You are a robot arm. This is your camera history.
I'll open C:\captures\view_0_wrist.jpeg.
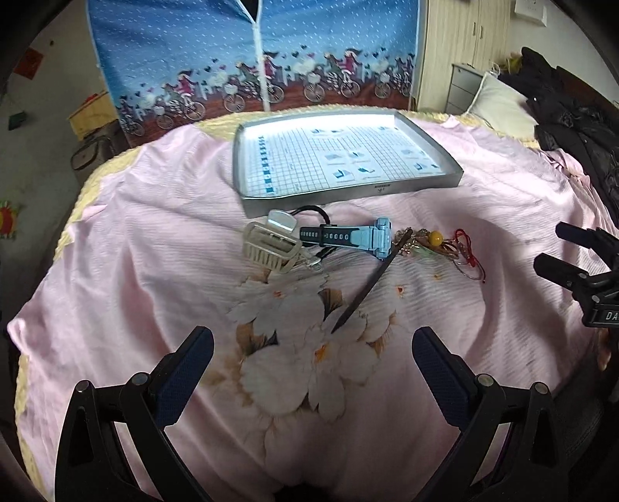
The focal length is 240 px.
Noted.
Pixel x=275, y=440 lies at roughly 12 cm from the camera.
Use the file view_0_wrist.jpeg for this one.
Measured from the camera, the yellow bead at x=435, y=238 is 25 cm away.
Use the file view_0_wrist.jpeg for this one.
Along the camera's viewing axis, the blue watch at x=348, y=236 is 23 cm out.
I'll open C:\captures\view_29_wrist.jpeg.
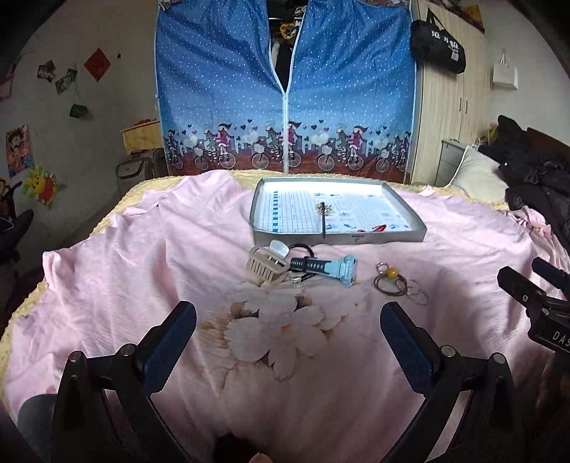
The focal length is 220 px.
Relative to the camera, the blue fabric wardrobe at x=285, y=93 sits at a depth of 95 cm.
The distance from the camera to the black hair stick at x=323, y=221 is 40 cm.
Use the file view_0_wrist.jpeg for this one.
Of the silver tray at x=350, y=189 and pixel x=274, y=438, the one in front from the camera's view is pixel x=274, y=438.
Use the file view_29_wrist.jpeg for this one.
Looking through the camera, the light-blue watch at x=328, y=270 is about 29 cm away.
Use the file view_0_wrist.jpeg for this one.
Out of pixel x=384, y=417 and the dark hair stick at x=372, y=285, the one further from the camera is the dark hair stick at x=372, y=285.
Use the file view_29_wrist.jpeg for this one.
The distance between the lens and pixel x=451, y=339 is 20 cm.
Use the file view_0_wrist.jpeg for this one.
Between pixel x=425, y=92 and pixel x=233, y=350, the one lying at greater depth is pixel x=425, y=92.
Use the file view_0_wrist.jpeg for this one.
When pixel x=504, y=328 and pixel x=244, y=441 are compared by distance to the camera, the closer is pixel x=244, y=441.
